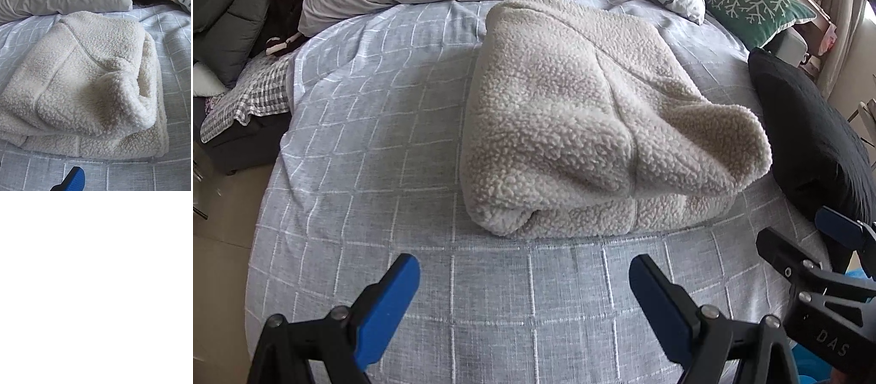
In the comparison between point (33, 26) and the cream fleece garment at (86, 95), the closer to the camera is the cream fleece garment at (86, 95).
The real-world distance between the cream fleece garment at (86, 95) and point (25, 150) is approximately 0.179 meters.
In this image, the depth of point (114, 1) is roughly 0.535 meters.
